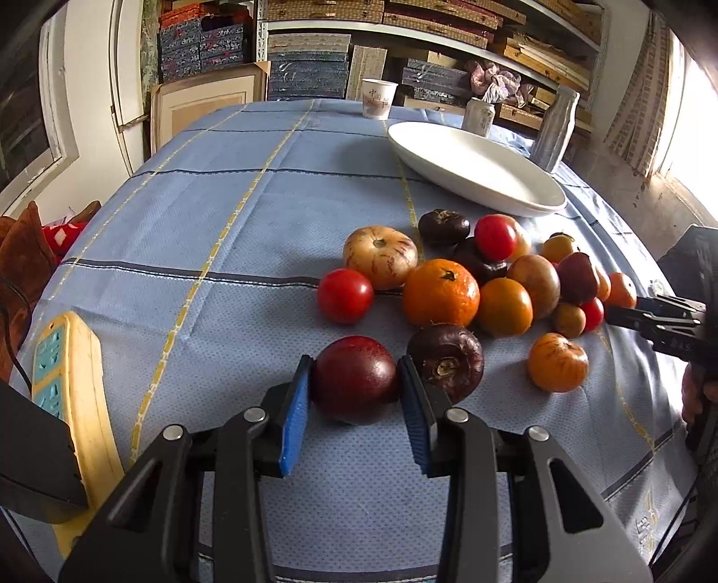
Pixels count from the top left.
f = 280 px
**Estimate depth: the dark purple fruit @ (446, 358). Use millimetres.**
121 mm

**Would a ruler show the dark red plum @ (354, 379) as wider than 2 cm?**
yes

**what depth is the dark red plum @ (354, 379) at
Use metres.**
0.099 m

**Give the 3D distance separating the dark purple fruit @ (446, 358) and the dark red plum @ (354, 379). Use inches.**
1.9 in

